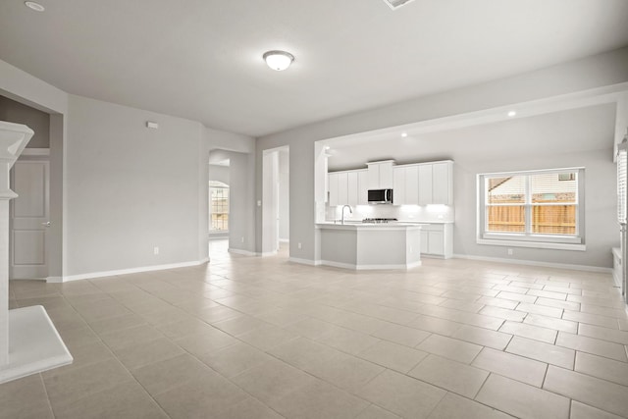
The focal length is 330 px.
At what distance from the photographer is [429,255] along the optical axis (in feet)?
27.1

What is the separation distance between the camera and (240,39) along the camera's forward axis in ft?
11.6

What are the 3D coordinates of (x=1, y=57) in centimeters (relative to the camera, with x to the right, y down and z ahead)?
(-379, -185, 395)

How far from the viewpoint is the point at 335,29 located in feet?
11.1

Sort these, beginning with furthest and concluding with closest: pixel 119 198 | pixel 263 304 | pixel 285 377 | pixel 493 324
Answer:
pixel 119 198, pixel 263 304, pixel 493 324, pixel 285 377

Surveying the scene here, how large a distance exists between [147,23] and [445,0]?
2.86 m

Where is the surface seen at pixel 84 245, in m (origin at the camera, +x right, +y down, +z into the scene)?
(-3.84, 0.61, 5.45)

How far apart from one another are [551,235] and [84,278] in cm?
927

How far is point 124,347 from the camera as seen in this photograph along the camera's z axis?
2.70 metres

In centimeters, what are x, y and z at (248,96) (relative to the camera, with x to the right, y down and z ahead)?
(-108, -186, 538)

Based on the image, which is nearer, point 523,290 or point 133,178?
point 523,290

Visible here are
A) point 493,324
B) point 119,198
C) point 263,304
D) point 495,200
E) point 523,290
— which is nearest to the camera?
point 493,324

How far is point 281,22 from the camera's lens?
3.24 metres

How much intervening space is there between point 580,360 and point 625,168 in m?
2.58

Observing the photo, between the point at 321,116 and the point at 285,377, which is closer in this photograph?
the point at 285,377

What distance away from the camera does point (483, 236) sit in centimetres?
801

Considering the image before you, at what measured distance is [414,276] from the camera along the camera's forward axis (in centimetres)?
572

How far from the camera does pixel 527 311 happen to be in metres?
3.74

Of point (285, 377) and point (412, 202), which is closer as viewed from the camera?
point (285, 377)

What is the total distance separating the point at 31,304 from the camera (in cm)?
395

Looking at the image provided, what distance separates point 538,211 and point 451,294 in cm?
458

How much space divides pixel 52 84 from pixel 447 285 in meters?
6.72

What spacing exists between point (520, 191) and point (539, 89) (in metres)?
4.13
